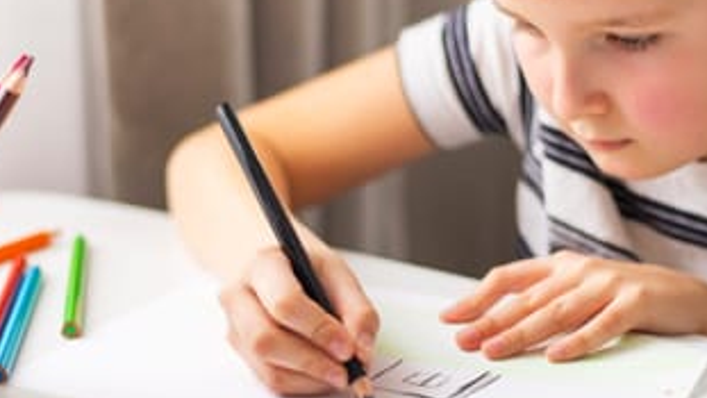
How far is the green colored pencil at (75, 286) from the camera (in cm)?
81.1
